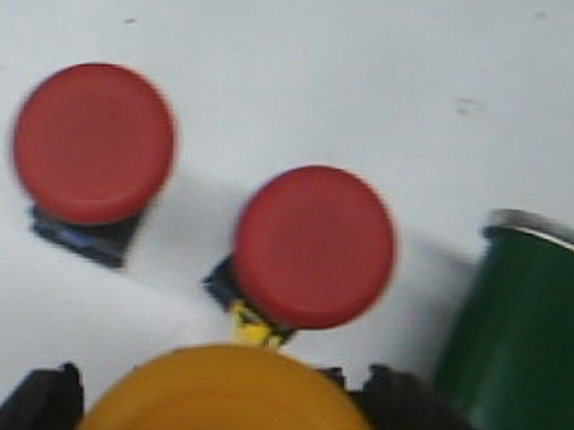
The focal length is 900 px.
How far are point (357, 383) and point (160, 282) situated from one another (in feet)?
0.22

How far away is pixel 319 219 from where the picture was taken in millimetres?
210

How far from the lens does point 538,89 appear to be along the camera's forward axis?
0.31 m

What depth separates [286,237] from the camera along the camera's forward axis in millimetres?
208

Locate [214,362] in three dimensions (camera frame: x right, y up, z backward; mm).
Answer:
(-9, -18, -107)

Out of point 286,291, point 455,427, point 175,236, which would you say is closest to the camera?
point 455,427

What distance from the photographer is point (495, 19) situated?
1.014 ft

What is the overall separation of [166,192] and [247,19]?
64mm

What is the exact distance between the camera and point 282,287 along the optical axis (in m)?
0.21

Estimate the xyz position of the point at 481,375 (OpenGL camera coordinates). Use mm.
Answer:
(45, -38, -216)

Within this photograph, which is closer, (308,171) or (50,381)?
(50,381)

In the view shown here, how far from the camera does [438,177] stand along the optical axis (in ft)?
0.97

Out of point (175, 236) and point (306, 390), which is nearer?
point (306, 390)

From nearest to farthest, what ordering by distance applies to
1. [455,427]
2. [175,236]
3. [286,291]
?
[455,427]
[286,291]
[175,236]

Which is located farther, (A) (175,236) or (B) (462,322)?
(A) (175,236)

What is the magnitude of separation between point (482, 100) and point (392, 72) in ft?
0.10

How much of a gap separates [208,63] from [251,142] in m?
0.03

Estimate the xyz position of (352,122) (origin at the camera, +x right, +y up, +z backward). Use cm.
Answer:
(2.1, 3.0, -29.4)

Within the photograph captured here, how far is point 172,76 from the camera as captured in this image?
28.9 cm

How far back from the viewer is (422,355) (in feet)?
0.93

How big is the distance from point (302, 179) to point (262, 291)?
0.092 feet

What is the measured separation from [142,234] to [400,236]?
8.1 centimetres

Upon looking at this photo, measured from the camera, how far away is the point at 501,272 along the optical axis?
224 millimetres
